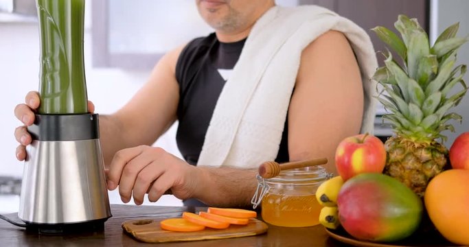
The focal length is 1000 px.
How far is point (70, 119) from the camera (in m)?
1.58
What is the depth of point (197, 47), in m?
2.66
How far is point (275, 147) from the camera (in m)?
2.30
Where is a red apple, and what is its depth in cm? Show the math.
Position in the image: (360, 156)
Endpoints: (336, 162), (384, 149)
Size in pixels = √((384 − 336)² + (162 − 149)²) = 50 px
Physical size ≈ 7.7 cm
Distance = focal length × physical size / size in pixels = 1000 × 7.7 / 50 = 154.0 cm
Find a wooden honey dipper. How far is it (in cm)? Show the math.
Position in the image: (277, 167)
Endpoints: (259, 171), (327, 160)
Size in pixels = √((327 − 259)² + (171 − 160)²) = 69 px
Physical size ≈ 11.1 cm
Distance = focal length × physical size / size in pixels = 1000 × 11.1 / 69 = 160.9 cm
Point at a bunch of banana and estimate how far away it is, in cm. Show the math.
Position in the image: (329, 202)
Endpoints: (328, 228), (331, 178)
Size in pixels = √((331 − 328)² + (228 − 178)²) = 50 px
Physical size ≈ 7.6 cm
Distance = focal length × physical size / size in pixels = 1000 × 7.6 / 50 = 152.0 cm
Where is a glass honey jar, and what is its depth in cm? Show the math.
Position in the image: (291, 197)
Endpoints: (261, 210), (329, 175)
Size in pixels = √((329 − 261)² + (210 − 175)²) = 76 px
Physical size ≈ 12.9 cm
Distance = focal length × physical size / size in pixels = 1000 × 12.9 / 76 = 169.7 cm
